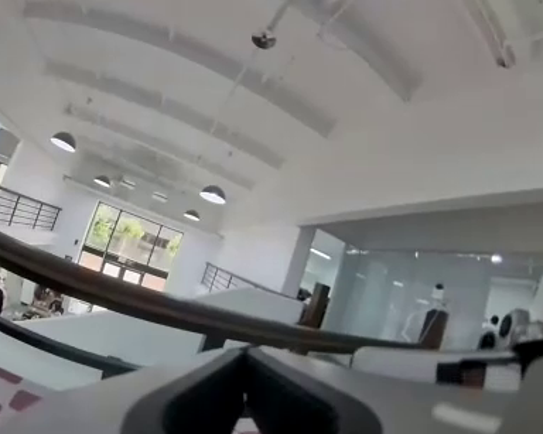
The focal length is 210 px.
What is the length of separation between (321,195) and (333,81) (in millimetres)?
1568

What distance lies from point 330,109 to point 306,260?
8.111 feet

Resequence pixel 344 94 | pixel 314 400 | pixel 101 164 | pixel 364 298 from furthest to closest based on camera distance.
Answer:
1. pixel 101 164
2. pixel 364 298
3. pixel 344 94
4. pixel 314 400

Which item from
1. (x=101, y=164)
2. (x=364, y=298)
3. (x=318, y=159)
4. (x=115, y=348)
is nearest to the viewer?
(x=115, y=348)

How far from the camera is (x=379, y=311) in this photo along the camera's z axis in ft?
11.93

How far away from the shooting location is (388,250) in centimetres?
404.7

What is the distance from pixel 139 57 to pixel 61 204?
4315mm

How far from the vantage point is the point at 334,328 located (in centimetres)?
404.8

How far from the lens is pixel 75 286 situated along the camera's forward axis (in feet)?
1.15

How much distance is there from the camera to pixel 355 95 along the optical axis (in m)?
2.71

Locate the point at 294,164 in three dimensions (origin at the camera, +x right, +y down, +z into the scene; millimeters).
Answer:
(462, -1021, 4197)

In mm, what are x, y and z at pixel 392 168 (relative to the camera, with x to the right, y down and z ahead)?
(1304, -532, 2216)

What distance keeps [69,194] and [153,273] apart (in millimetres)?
3171

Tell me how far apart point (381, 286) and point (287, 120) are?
11.268 ft

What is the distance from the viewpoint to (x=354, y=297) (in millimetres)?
4189

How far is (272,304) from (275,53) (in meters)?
3.02

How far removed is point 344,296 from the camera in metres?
4.26

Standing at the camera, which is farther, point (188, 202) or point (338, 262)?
point (188, 202)

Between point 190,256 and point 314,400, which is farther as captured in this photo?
point 190,256

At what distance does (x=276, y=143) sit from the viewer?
408.8cm

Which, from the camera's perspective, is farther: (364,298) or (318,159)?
(364,298)

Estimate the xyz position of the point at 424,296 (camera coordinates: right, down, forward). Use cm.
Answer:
(260.2, 123.4, 311.8)

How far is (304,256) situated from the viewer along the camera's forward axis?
3.72 metres
